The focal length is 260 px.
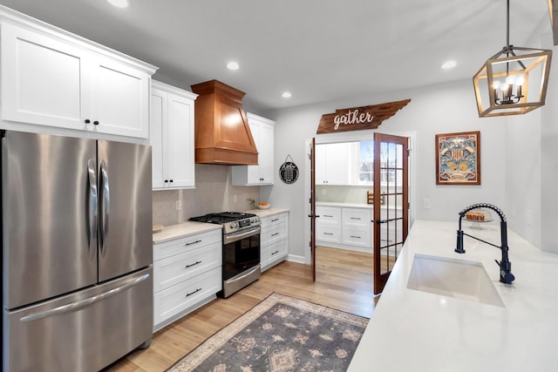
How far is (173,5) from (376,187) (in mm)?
2655

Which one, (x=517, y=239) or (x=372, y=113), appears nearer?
(x=517, y=239)

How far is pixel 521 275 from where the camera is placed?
57.0 inches

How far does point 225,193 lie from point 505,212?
12.0 ft

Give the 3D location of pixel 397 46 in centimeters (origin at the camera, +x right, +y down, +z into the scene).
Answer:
(113, -134, 248)

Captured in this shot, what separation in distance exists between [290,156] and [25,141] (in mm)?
3495

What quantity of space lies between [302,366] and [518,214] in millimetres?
2455

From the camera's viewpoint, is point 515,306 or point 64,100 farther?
point 64,100

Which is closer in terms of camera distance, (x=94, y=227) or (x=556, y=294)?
(x=556, y=294)

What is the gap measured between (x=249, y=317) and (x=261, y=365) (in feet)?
2.34

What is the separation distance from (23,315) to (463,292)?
2.78m

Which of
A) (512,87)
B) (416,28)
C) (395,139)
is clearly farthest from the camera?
(395,139)

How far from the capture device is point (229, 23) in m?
2.11

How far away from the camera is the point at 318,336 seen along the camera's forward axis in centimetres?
241

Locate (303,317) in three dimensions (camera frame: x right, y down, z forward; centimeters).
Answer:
(26, 139, 274)

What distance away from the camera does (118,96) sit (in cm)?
216

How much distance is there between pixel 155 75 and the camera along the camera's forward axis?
3059mm

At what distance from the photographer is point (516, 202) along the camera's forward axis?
102 inches

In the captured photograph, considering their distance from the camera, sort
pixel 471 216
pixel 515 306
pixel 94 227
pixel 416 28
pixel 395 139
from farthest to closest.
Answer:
pixel 395 139 → pixel 471 216 → pixel 416 28 → pixel 94 227 → pixel 515 306

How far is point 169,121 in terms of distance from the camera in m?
2.84

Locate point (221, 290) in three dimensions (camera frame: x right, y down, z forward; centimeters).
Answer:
(-71, 128, 316)

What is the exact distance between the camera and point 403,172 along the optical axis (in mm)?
3484

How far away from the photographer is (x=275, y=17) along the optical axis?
2033 millimetres
